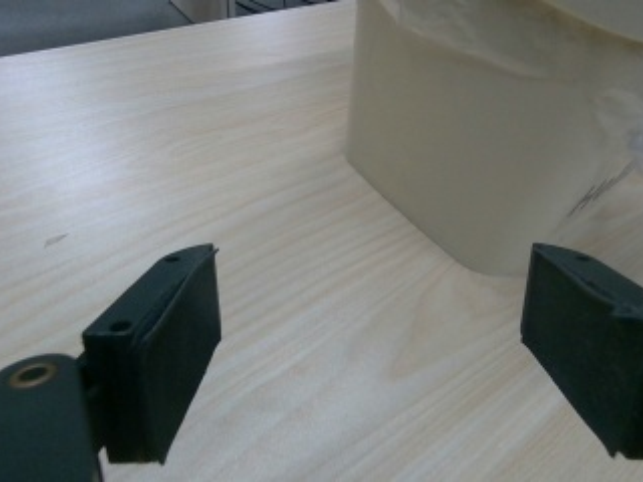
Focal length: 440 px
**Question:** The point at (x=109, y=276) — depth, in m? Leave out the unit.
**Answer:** 0.213

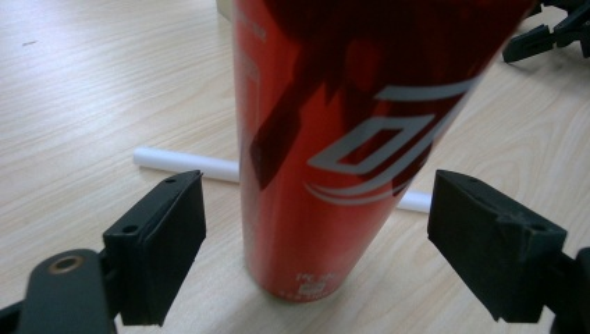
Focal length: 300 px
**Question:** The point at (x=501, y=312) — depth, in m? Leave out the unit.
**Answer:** 0.067

